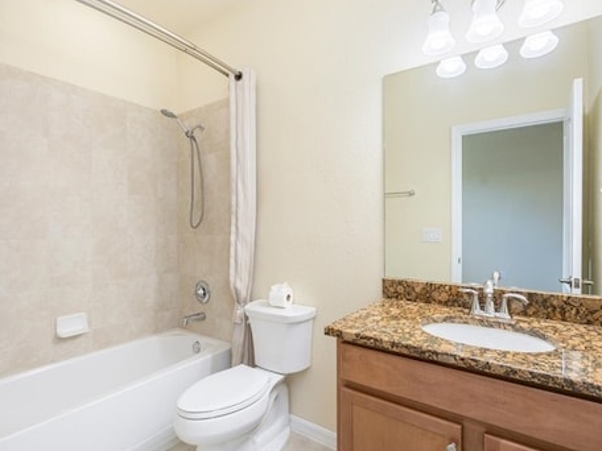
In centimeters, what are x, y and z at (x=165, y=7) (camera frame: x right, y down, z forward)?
(-89, -144, 224)

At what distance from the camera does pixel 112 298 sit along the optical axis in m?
2.25

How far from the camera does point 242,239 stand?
206cm

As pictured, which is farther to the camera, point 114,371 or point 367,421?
point 114,371

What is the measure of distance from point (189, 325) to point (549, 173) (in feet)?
7.96

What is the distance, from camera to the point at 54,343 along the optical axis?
6.59 feet

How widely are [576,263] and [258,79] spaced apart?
1.91 metres

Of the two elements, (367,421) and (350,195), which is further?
(350,195)

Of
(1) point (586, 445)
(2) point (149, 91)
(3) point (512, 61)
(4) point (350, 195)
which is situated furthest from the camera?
(2) point (149, 91)

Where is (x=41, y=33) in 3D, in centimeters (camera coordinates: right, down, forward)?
(-149, -110, 199)

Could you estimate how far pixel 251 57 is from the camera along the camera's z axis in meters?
2.14

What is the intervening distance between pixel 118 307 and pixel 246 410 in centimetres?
129

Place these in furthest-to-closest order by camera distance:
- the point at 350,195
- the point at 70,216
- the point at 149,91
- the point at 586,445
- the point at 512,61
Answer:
the point at 149,91 → the point at 70,216 → the point at 350,195 → the point at 512,61 → the point at 586,445

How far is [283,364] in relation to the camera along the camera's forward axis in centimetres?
180

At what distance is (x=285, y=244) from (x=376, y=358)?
1.02 m

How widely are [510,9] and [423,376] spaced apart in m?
1.47

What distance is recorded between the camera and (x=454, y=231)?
4.93 feet

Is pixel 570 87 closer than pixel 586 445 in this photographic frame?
No

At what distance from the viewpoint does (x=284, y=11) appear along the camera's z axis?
1977 mm

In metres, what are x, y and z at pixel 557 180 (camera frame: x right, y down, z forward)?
(1.03, -0.18, 1.28)

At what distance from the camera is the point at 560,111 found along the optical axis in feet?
4.13

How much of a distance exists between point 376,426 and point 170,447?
4.42ft

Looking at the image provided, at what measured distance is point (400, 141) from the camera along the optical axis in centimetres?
161
